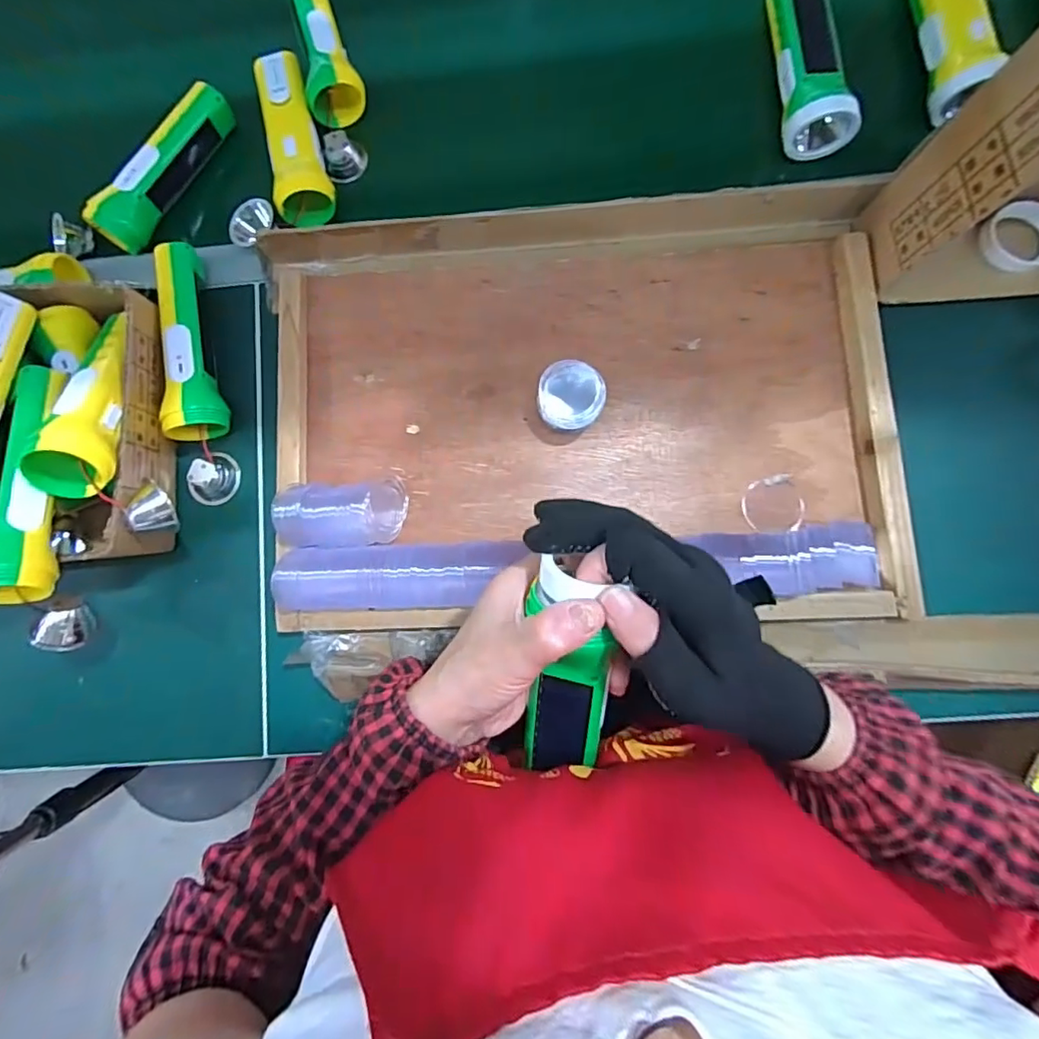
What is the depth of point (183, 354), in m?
0.438
